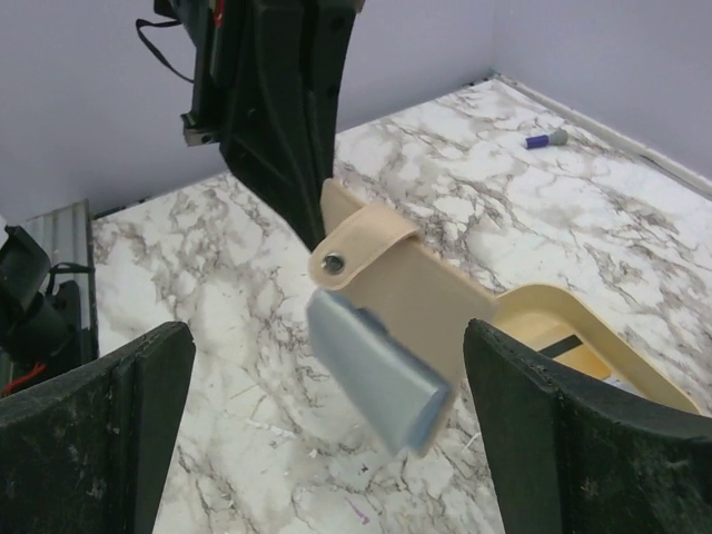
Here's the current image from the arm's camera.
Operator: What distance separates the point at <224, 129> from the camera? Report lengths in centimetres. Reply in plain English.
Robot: The z-distance from the camera to the point at <224, 129> is 26.2 centimetres.
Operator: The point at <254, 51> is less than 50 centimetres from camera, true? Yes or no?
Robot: yes
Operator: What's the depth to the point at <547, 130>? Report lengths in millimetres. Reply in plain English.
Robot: The distance between the lens and the point at <547, 130> is 715 millimetres.
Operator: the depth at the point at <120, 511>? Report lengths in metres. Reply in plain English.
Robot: From where the picture was taken, the point at <120, 511> is about 0.099 metres away.
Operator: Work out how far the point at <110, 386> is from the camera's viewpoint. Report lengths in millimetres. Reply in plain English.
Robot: The distance between the lens and the point at <110, 386> is 96 millimetres.
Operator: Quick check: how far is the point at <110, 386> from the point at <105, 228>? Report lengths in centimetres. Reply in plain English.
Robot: The distance of the point at <110, 386> from the point at <105, 228> is about 67.3 centimetres.
